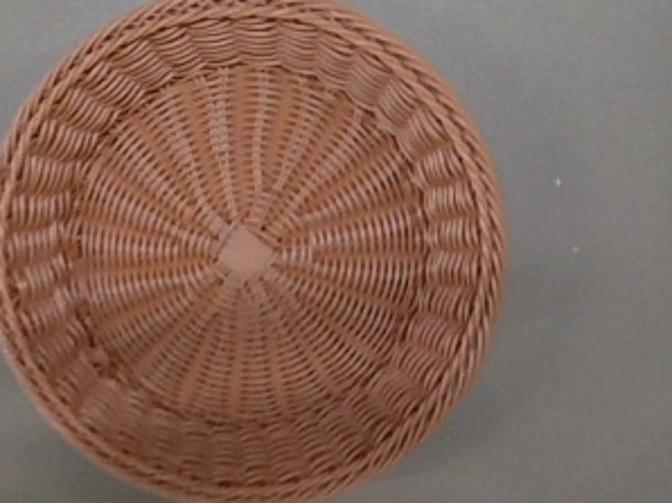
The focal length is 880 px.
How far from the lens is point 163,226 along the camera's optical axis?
0.526 metres

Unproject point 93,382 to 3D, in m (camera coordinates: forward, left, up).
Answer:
(0.520, 0.149, -0.080)

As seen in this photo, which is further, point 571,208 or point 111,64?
point 571,208

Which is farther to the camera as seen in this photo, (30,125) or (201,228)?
(201,228)

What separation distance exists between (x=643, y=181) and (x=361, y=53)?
0.193m

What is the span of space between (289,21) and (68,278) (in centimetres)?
20.2

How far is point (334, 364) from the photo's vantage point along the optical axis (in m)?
0.542

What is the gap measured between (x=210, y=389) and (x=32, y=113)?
7.78 inches

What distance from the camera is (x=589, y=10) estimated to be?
0.537 meters

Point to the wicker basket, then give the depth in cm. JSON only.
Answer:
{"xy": [242, 246], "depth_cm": 52.8}

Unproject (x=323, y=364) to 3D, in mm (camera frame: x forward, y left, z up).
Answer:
(541, 9, -70)

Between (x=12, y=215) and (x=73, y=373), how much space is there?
102mm

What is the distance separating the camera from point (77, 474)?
556 millimetres

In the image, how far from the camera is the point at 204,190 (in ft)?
1.717

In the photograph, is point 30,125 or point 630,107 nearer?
point 30,125

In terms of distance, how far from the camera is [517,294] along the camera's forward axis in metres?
0.557

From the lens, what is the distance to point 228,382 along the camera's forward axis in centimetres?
54.1

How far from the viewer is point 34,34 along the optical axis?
0.517 m
